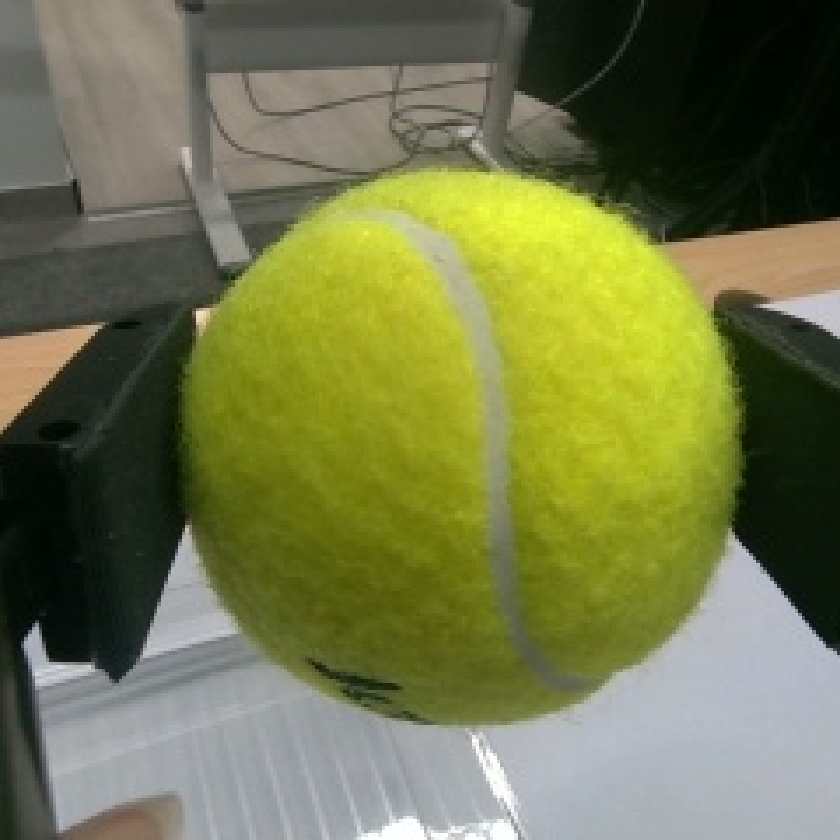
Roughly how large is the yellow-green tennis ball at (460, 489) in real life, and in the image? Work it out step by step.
Actual size: about 6.4 cm
Endpoints: (460, 173), (460, 722)
Size in the image = 722 - 173 = 549 px
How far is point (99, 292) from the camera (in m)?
1.537
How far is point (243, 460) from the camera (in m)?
0.085
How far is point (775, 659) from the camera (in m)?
0.288
